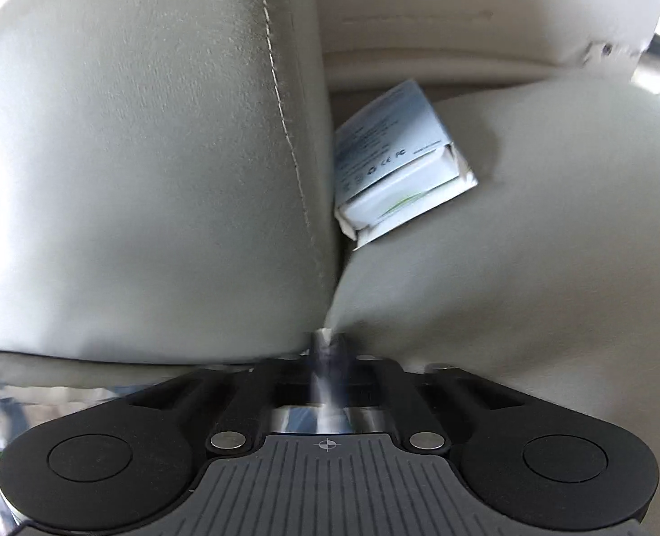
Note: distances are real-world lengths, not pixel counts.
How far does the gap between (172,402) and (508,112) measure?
182 mm

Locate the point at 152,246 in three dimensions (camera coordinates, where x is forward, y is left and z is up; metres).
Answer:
(0.135, 0.079, 0.010)

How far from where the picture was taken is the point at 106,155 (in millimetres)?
109

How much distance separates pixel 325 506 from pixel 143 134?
12.7 centimetres

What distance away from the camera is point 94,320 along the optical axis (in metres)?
0.17

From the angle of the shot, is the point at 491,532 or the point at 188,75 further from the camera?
the point at 188,75

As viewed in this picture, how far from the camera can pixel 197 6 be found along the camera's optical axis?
0.258 feet

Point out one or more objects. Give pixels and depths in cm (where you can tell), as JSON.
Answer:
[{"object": "back cushion", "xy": [144, 163], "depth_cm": 11.3}, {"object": "side cushion", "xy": [527, 253]}]

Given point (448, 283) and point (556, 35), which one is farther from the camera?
point (556, 35)

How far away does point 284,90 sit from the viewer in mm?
104

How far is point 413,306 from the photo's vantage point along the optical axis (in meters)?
0.13

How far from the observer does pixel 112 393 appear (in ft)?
0.60

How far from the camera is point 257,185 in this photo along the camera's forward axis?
12.3 cm

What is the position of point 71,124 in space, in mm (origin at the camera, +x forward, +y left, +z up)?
(98, 105, 58)

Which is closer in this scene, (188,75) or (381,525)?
(381,525)

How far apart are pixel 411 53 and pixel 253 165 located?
138 millimetres

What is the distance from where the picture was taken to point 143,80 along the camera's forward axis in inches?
3.63

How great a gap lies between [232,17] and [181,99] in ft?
0.11
